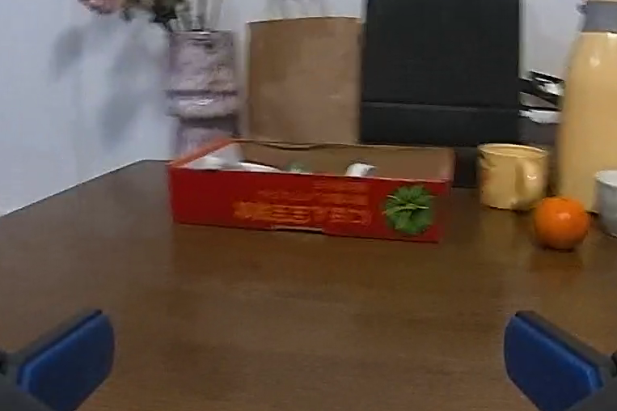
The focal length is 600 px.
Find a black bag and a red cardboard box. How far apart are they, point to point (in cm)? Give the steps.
Black bag: pixel (442, 57), depth ≈ 91.6 cm
Red cardboard box: pixel (309, 207), depth ≈ 68.4 cm
Difference in the image plane ≈ 30.2 cm
Depth difference = 91.6 − 68.4 = 23.2 cm
Straight-line distance = √(difference in the image plane² + depth difference²) = √(30.2² + 23.2²) = 38.1 cm
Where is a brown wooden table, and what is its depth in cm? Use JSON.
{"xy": [309, 317], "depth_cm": 47.7}
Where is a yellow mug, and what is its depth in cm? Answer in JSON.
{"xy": [512, 175], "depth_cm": 79.0}
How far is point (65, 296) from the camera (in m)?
0.500
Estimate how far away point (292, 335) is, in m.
0.448
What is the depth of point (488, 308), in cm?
48.8
